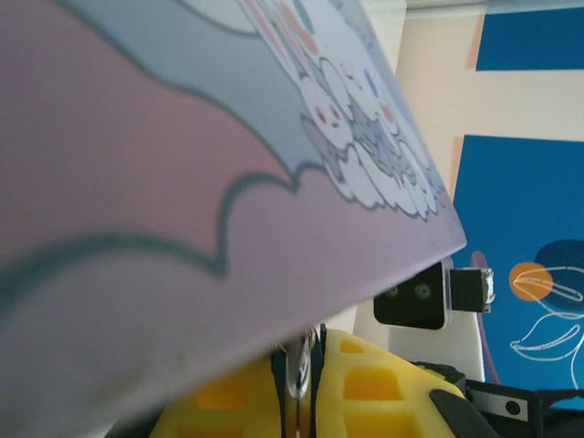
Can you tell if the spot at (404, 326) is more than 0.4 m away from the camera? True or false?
false
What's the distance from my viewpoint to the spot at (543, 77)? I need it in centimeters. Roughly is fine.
58 cm
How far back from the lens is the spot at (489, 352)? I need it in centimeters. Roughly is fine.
59 cm
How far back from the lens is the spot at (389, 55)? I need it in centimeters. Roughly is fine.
57 cm
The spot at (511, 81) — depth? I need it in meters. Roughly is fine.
0.60 m
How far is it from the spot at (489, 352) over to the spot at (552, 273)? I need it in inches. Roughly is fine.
6 in
